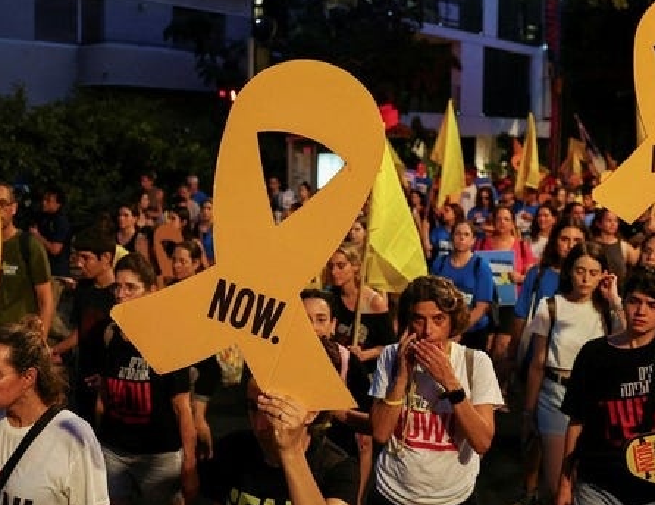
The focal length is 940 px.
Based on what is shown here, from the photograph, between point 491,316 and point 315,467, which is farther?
point 491,316

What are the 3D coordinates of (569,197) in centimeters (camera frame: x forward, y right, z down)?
(1298, 334, -76)

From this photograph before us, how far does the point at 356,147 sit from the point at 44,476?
57.6 inches

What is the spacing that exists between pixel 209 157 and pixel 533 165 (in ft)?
22.5

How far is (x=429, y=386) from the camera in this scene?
3.48 m

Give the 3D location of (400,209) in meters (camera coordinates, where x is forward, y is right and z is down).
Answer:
(6.40, 0.50, -0.30)

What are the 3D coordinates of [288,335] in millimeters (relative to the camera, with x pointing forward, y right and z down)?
(2347, -98, 208)

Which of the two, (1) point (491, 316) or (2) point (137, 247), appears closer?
(1) point (491, 316)

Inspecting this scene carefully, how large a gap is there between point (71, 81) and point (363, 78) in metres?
6.74

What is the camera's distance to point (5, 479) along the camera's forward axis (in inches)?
114

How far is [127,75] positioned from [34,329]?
18.8 m

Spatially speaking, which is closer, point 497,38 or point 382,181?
point 382,181

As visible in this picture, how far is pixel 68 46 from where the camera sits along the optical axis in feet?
69.6

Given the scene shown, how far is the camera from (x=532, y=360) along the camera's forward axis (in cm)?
466

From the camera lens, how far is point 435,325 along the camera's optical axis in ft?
11.0

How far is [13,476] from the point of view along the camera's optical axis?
2.89 m

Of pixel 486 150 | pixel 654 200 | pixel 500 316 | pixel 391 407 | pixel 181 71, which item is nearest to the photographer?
pixel 391 407

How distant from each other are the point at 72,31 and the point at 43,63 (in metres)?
1.25

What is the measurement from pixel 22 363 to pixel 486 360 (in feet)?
5.36

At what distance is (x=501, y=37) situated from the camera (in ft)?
115

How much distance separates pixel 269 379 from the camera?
2.36 m

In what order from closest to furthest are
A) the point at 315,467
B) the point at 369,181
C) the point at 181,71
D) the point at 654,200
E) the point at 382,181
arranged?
the point at 369,181, the point at 315,467, the point at 654,200, the point at 382,181, the point at 181,71

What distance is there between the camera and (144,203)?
461 inches
